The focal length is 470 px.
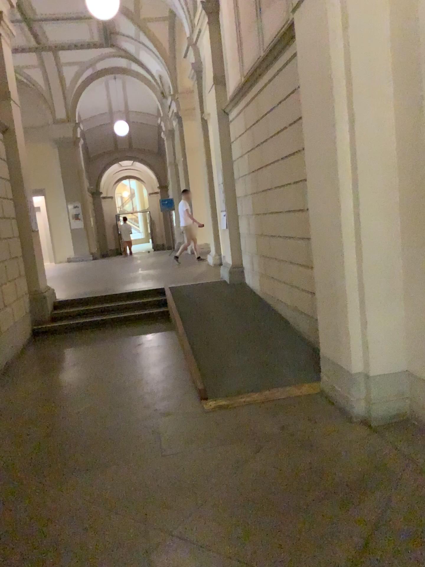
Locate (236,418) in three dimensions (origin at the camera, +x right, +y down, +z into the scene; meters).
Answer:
(0.17, 1.00, 3.45)

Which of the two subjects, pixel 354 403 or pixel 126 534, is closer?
pixel 126 534

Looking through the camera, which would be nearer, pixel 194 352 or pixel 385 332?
pixel 385 332

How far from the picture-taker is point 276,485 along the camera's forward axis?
8.41ft

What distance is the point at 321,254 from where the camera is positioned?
3.49 meters

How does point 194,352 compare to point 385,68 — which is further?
point 194,352

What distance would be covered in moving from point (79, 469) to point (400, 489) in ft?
6.16

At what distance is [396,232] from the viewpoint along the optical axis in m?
3.02

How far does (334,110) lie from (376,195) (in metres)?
0.59

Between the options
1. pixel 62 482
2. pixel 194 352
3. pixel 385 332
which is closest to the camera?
pixel 62 482

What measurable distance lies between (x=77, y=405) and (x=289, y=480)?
2139mm

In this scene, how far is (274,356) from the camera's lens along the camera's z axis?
4.56 metres

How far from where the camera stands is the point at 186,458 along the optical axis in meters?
2.95

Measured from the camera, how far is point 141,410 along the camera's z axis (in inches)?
149

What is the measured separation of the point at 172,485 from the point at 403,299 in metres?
1.84

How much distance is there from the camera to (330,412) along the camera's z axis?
3402 mm

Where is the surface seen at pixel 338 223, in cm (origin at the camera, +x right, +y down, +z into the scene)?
(83, -38, 312)

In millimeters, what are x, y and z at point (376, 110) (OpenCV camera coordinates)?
(1003, -1052, 2898)

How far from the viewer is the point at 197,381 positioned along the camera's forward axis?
419cm

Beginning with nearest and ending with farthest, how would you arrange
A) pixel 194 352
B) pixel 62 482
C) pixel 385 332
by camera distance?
pixel 62 482 < pixel 385 332 < pixel 194 352

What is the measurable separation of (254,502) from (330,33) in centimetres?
278

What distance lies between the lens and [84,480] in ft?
9.22

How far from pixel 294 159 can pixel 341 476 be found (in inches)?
124
